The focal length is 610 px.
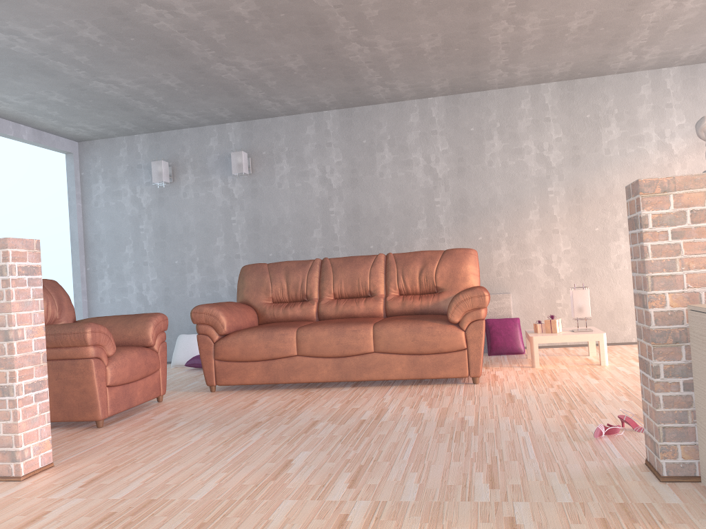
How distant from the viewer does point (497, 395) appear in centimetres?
375

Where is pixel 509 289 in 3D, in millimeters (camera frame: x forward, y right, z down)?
(5769, 1480, 237)

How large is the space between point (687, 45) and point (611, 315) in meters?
2.35

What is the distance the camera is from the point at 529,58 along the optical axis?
197 inches

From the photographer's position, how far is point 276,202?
6.25 metres

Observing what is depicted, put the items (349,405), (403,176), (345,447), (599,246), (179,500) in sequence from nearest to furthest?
1. (179,500)
2. (345,447)
3. (349,405)
4. (599,246)
5. (403,176)

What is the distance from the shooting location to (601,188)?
5.61 metres

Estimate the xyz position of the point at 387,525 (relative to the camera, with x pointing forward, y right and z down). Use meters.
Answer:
(1.90, 0.11, 0.81)

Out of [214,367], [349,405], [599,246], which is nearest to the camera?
[349,405]

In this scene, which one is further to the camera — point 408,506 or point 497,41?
point 497,41

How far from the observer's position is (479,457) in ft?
8.33

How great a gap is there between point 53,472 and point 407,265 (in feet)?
9.84

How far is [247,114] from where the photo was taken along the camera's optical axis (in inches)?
240

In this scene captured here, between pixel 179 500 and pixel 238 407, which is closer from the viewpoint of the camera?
pixel 179 500

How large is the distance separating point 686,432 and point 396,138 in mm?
4358

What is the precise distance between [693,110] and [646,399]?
4195 mm

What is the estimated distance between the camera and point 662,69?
5509 mm

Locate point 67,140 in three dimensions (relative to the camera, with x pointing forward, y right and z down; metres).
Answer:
(6.55, -3.06, -1.33)

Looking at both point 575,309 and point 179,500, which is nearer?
point 179,500

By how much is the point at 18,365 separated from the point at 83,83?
2970 millimetres

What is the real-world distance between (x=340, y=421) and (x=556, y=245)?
323 centimetres

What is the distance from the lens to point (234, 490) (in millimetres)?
2327

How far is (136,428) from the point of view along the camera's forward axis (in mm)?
3516
